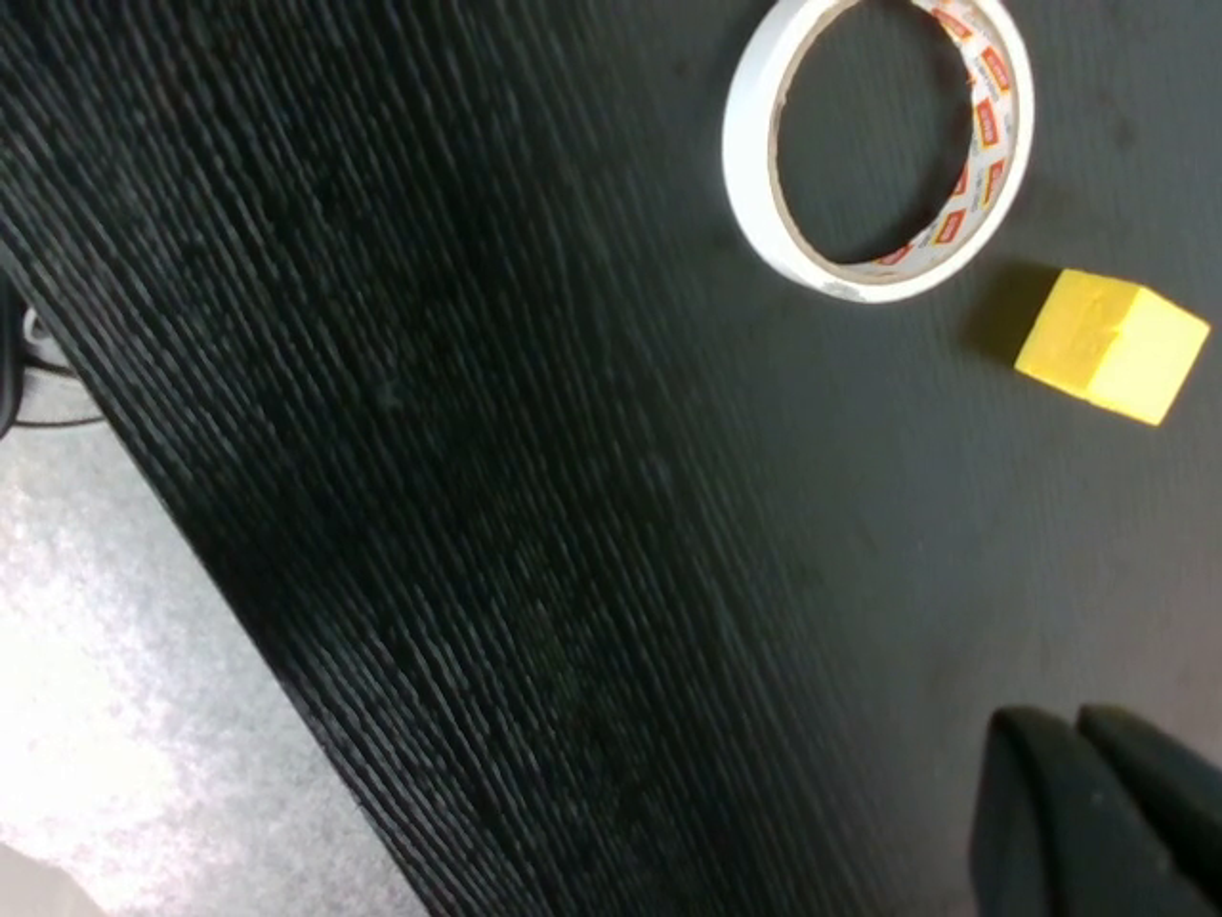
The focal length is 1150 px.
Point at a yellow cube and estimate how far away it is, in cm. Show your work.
Pixel: (1110, 342)
Opposite edges: (1085, 399), (1142, 285)
Apparent size = √((1142 - 1085)² + (399 - 285)²) = 127 px
True size ≈ 4.1 cm
Depth = focal length × true size / apparent size = 1150 × 4.1 / 127 = 37.1 cm
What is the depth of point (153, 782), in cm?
105.9
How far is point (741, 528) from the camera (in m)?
0.39
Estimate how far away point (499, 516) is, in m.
0.35
